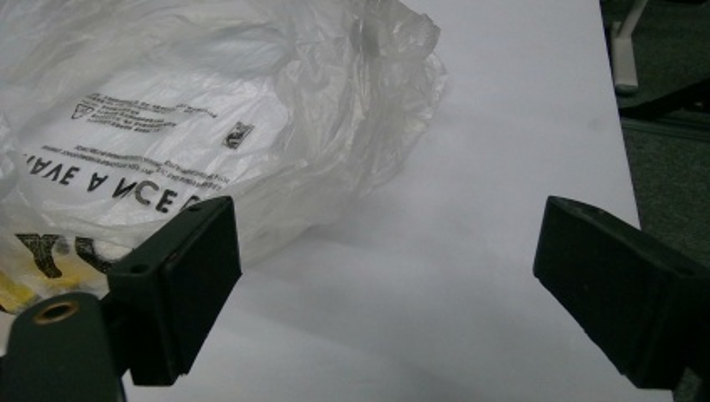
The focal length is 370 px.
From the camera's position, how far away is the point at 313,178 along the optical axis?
19.0cm

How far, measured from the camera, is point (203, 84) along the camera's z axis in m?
0.28

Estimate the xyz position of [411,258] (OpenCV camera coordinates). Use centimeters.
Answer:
(2.6, 2.6, 16.4)

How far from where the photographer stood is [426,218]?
17.8cm

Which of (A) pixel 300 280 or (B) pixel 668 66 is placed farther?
(B) pixel 668 66

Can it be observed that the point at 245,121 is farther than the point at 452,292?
Yes

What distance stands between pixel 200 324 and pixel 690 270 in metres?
0.09

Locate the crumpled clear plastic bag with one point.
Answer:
(218, 126)

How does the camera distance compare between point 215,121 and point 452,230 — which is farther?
point 215,121

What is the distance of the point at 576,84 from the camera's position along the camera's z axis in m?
0.23

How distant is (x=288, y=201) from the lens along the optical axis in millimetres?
181

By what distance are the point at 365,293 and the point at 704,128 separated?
4.654 ft

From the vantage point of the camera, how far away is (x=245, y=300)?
16.0cm

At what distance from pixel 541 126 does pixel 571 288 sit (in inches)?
5.97

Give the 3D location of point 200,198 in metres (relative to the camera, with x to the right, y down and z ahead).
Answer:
(-0.083, -0.001, 0.196)

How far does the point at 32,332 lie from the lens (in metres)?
0.06

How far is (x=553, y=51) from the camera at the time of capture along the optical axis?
0.26m

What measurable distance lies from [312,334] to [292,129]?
4.90 inches
